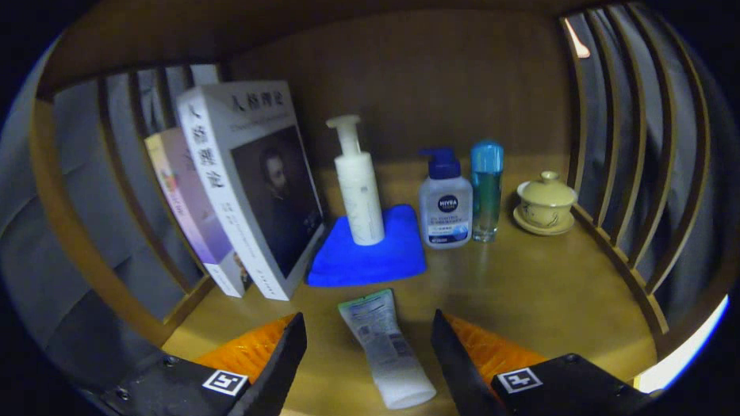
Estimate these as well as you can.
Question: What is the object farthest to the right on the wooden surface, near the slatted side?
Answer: It is a pale yellow-green lidded cup sitting on a saucer.

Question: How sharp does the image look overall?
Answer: Slightly soft and grainy

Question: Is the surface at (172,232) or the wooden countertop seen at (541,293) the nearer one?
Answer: The wooden countertop seen at (541,293).

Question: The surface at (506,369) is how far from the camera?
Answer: About 2.9 inches.

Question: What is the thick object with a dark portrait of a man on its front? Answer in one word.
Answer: Book

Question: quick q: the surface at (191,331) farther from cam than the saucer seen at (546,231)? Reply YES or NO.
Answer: NO.

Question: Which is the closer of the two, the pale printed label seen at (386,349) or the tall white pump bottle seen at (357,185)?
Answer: The pale printed label.

